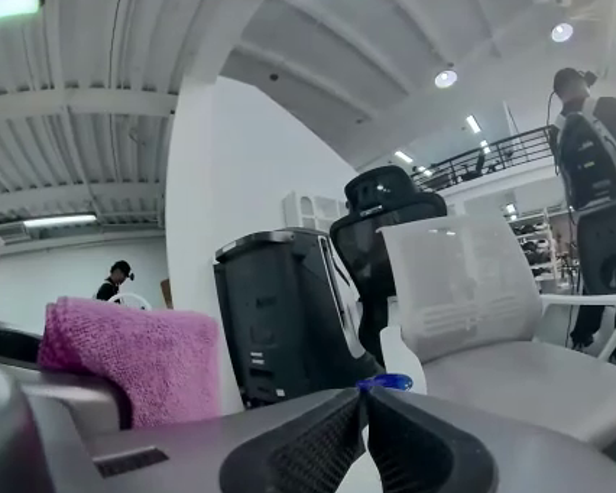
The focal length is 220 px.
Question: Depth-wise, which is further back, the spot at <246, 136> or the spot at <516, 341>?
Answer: The spot at <246, 136>

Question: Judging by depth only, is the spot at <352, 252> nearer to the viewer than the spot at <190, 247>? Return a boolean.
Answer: True

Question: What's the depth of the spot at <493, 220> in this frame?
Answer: ~57.2 cm

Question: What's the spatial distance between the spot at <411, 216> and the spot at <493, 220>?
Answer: ~29.3 cm

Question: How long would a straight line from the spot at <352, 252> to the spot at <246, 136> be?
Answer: ~232.0 cm

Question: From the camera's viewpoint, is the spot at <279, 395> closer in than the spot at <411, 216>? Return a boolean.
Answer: False

